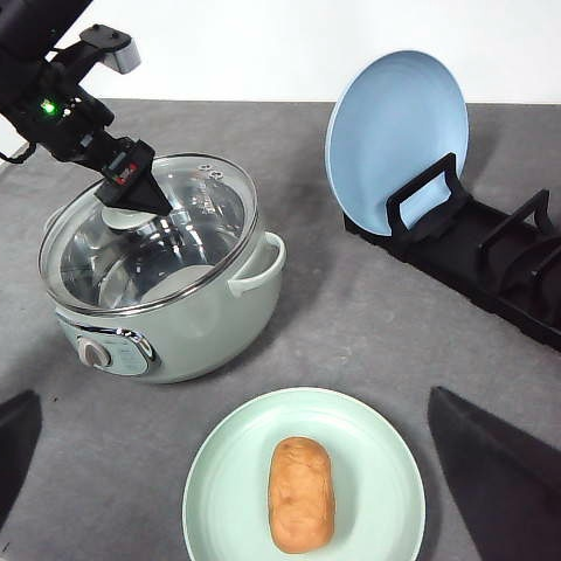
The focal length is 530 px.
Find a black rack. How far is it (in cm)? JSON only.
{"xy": [532, 275], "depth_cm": 47.7}
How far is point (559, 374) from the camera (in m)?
0.479
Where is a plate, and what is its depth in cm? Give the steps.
Location: (379, 491)
Endpoints: (188, 474), (418, 474)
Span in pixels = 418 - 188 = 230 px
Actual span ≈ 19.6 cm
Distance = focal length × actual span / span in pixels = 530 × 19.6 / 230 = 45.2 cm
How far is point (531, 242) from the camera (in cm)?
56.3
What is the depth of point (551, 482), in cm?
8.3
